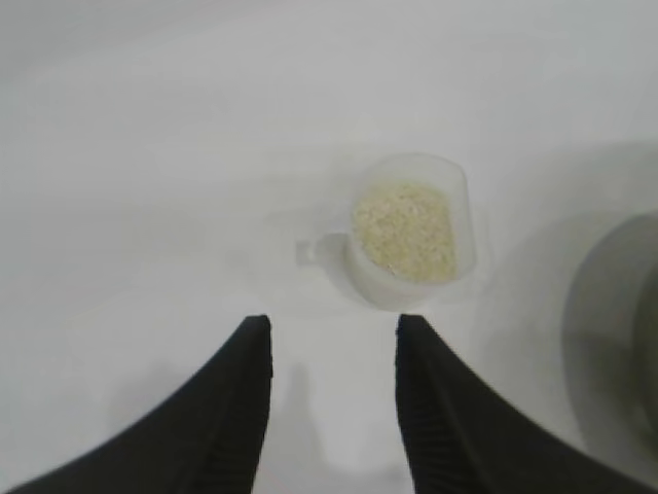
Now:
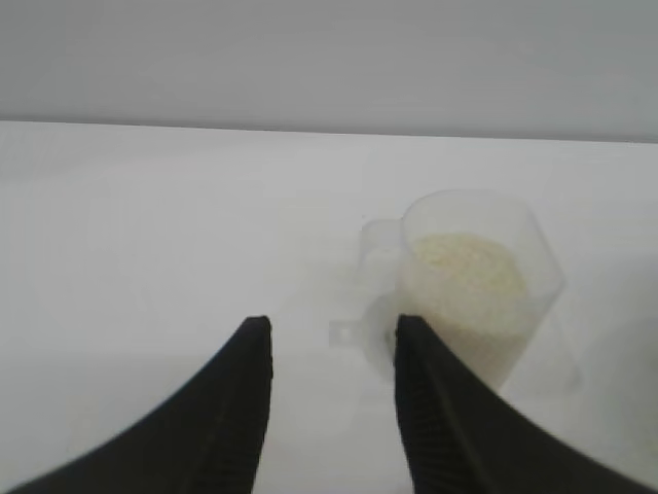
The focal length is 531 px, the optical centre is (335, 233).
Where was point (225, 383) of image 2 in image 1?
on the gripper
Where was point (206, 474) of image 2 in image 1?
on the gripper
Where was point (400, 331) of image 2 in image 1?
on the gripper
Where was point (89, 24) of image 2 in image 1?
out of view
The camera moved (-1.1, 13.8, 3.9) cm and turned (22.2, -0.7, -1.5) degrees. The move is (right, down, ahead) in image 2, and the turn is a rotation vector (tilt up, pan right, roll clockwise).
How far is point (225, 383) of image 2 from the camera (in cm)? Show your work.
In image 1: it moves with the camera, so can't triangulate
Estimated depth ~ 8.9 cm
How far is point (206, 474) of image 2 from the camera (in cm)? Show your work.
In image 1: it moves with the camera, so can't triangulate
Estimated depth ~ 6.3 cm
